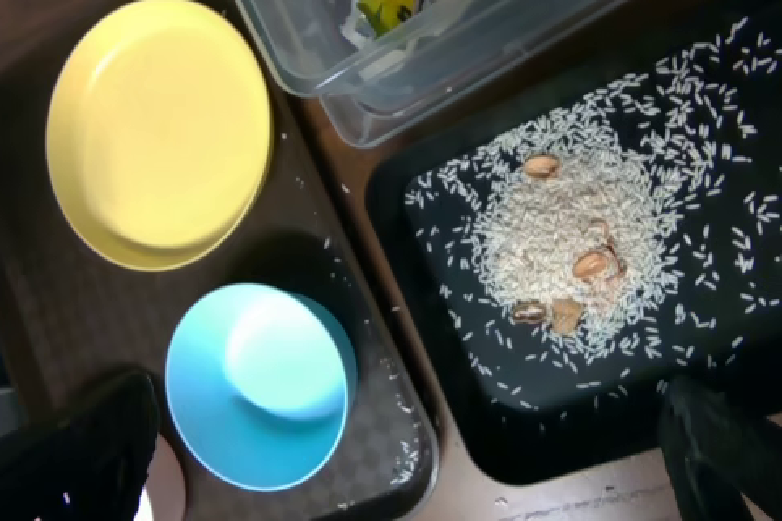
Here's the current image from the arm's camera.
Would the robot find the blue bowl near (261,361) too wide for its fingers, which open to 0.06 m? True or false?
true
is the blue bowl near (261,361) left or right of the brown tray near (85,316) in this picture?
right
